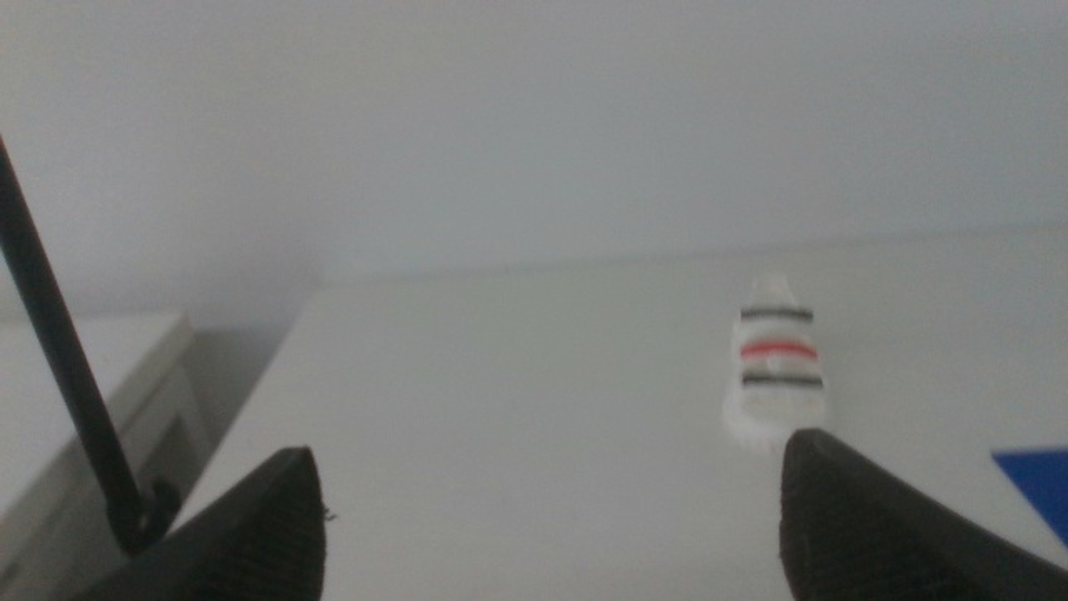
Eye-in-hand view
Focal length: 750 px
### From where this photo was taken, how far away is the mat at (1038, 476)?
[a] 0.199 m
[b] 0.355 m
b

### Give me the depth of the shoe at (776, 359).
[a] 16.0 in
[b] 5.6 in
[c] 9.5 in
a

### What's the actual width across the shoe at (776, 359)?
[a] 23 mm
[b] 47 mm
b

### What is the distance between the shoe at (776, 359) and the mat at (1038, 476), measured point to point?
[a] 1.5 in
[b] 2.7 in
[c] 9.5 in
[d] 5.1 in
d

